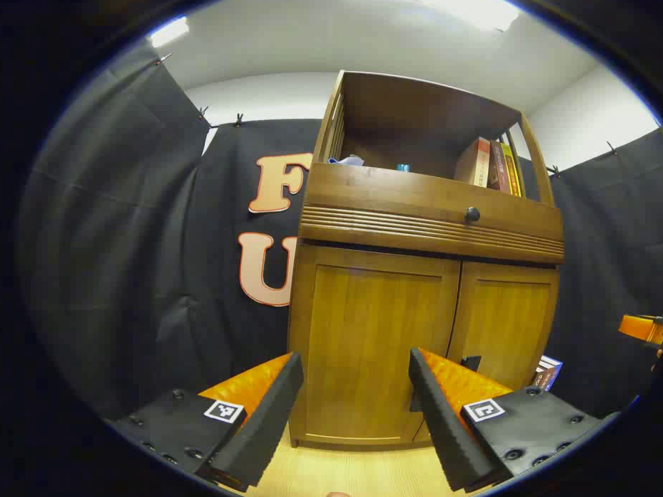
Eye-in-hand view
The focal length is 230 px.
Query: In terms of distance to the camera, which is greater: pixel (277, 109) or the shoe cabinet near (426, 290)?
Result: Farther: pixel (277, 109)
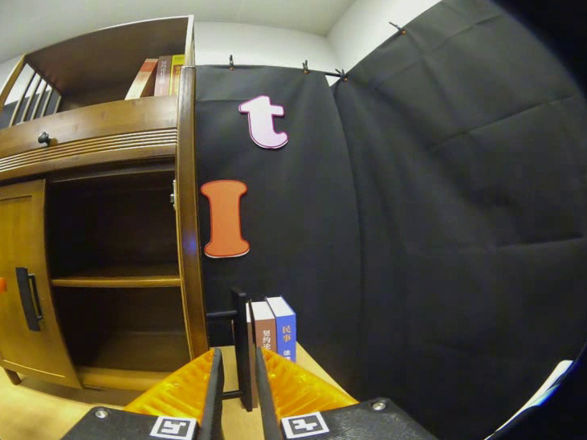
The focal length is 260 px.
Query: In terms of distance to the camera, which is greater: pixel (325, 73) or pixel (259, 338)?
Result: Farther: pixel (325, 73)
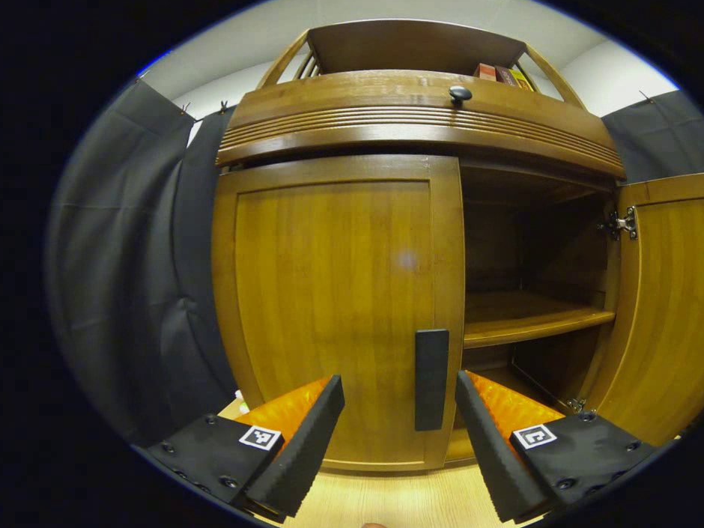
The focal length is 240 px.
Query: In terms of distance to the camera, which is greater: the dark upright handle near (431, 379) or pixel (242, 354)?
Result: Farther: pixel (242, 354)
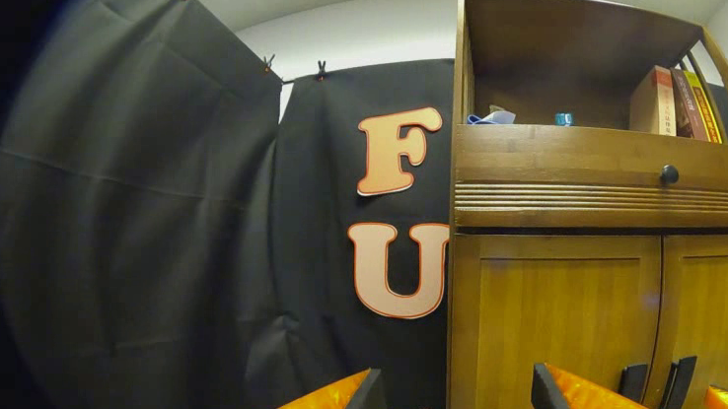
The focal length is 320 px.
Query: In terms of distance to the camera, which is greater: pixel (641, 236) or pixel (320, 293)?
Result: Farther: pixel (320, 293)
